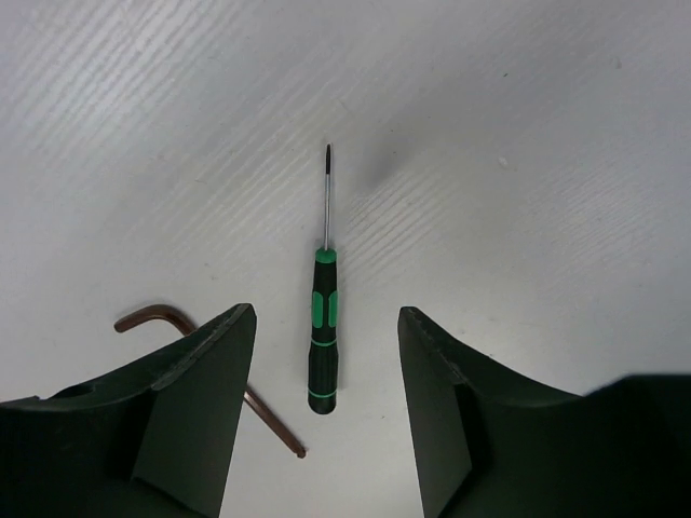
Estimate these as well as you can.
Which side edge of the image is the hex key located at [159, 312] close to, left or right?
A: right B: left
B
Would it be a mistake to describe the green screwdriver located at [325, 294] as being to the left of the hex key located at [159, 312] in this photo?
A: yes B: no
A
